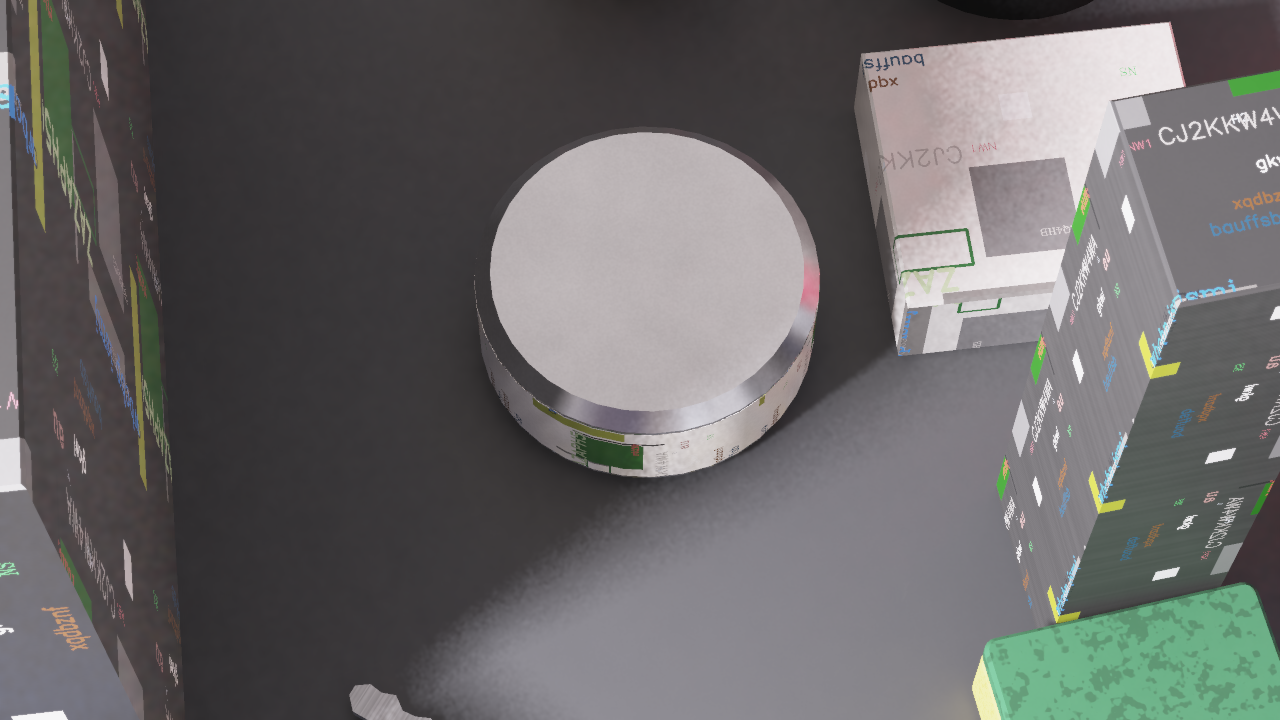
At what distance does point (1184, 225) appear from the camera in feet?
1.729

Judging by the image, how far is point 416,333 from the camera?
72.8 centimetres

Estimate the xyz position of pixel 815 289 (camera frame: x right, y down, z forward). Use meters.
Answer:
(0.043, -0.017, 0.697)

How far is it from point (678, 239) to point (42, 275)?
0.678 feet

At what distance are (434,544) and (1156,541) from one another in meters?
0.180

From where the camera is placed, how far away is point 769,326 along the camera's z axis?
0.690 meters

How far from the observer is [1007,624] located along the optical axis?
694 millimetres

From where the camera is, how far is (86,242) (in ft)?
1.966

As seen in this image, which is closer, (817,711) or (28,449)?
(28,449)

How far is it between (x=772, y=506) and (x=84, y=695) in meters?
0.195

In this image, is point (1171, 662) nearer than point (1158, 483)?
No

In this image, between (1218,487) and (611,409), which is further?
(611,409)

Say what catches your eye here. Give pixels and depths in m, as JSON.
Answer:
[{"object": "can", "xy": [646, 301], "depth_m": 0.692}]

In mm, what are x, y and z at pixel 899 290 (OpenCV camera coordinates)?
(65, -17, 710)

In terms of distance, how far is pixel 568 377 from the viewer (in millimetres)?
683

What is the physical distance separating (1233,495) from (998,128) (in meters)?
0.142

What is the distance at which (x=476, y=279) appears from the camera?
69.9cm

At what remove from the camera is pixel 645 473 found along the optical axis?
2.307 feet
